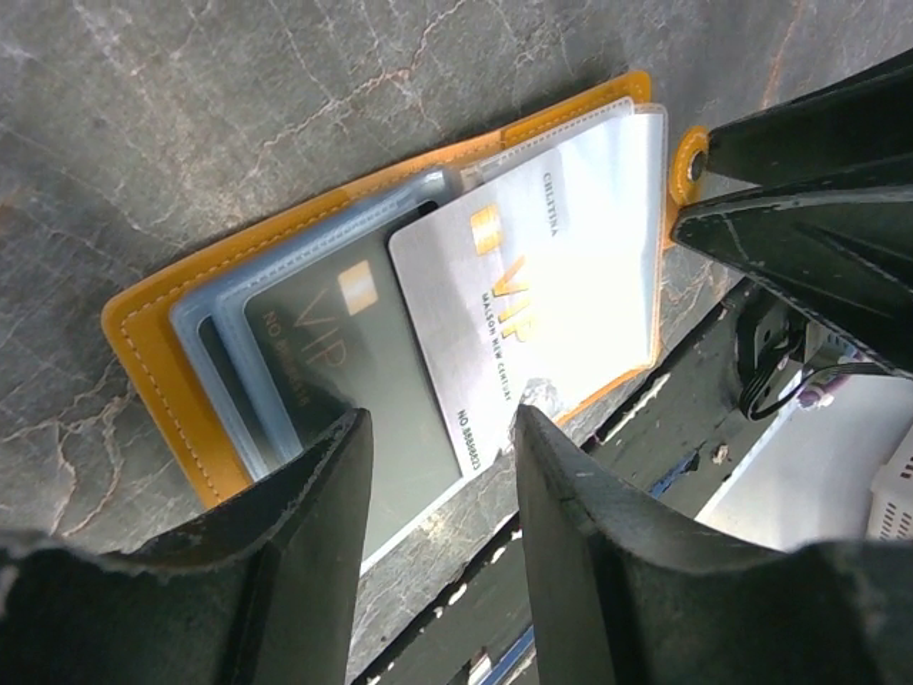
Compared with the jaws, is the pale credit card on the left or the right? right
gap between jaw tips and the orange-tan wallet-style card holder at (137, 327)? 69 millimeters
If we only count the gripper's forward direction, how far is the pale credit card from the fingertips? 41 millimeters
